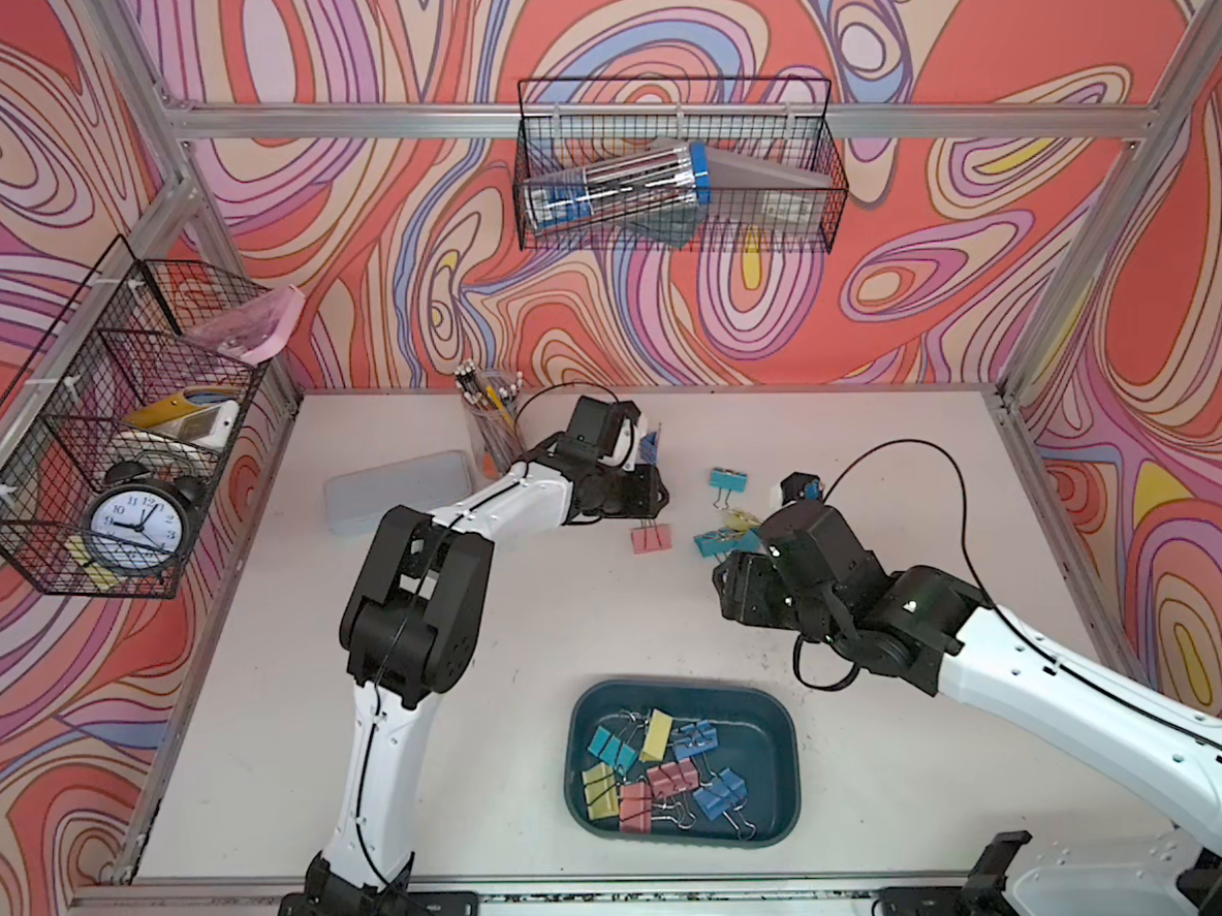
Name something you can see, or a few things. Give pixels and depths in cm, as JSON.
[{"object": "black alarm clock", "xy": [138, 525], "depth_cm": 68.9}, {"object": "pink item in basket", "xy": [252, 330], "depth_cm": 78.4}, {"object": "clear tube with blue cap", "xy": [674, 177], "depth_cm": 79.7}, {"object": "yellow white box in basket", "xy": [205, 414], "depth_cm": 75.9}]
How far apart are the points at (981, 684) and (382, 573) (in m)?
0.439
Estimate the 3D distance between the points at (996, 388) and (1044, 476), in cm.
16.9
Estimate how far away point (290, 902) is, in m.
0.760
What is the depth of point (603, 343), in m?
1.205
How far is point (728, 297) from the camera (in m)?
1.143
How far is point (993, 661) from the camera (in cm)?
50.5
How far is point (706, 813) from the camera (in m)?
0.814
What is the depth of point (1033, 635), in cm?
51.4
